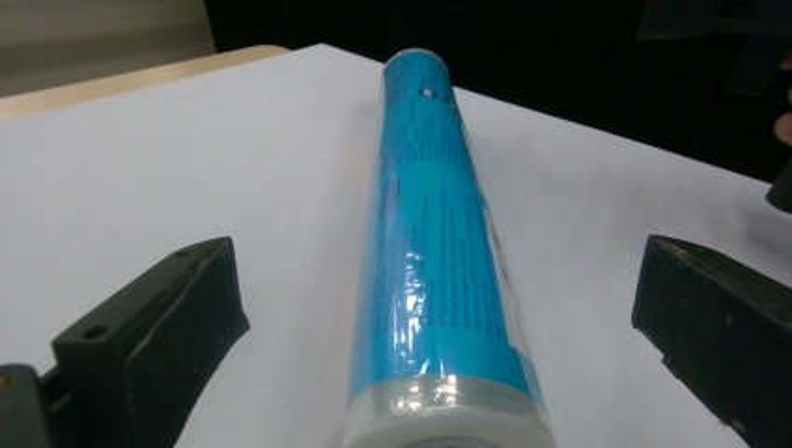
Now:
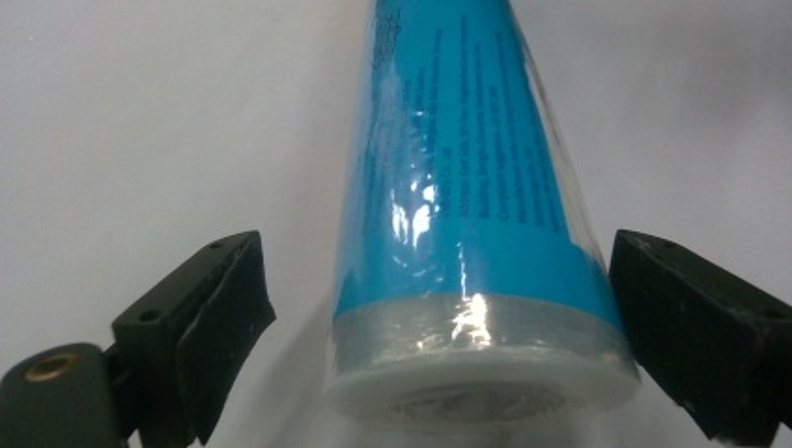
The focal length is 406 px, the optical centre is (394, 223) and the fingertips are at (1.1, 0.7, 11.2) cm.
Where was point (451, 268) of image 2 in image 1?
[434, 358]
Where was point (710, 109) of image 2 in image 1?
[628, 247]
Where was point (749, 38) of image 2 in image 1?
[656, 194]
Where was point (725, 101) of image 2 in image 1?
[639, 241]
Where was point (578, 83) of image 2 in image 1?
[530, 221]
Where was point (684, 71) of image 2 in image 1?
[609, 216]
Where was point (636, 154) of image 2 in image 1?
[573, 279]
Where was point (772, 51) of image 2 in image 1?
[672, 205]
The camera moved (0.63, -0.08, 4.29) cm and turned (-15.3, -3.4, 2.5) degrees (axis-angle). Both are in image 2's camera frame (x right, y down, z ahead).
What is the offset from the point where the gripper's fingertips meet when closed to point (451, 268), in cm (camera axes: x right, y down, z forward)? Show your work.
In image 1: (434, 358)
Lens distortion: small, but the parallax is too slight for a reliable depth
Depth by eye ≈ 6.5 cm
Right of the camera = (x - centre x) · depth / focal length = (451 - 394) · 6.5 / 406 = 0.9 cm
Down from the camera = (y - centre y) · depth / focal length = (268 - 223) · 6.5 / 406 = 0.7 cm
Offset = (right, down, depth) - fingertips = (0.9, 0.7, 6.5) - (1.1, 0.7, 11.2) = (-0.2, 0.0, -4.7) cm
Between the fingers? maybe
